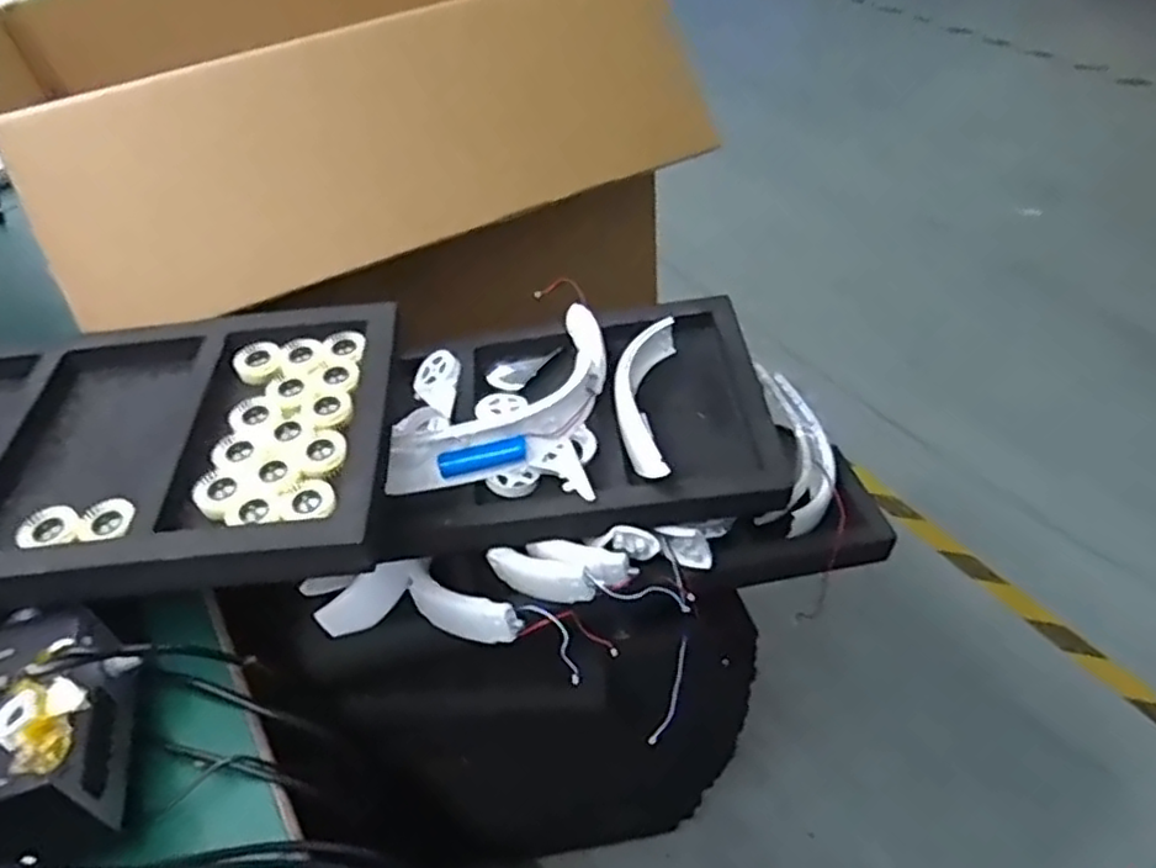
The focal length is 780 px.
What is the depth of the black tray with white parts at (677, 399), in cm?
64.4
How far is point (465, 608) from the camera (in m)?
0.56
